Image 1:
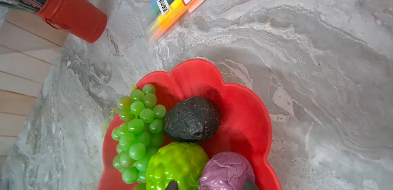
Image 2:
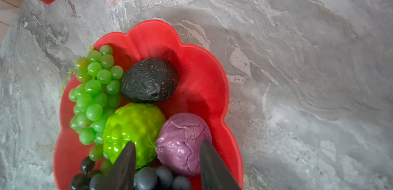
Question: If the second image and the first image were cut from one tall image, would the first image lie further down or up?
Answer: up

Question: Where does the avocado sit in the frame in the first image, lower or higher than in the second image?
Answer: lower

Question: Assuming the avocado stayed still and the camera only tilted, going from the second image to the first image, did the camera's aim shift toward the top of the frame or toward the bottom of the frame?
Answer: toward the top of the frame

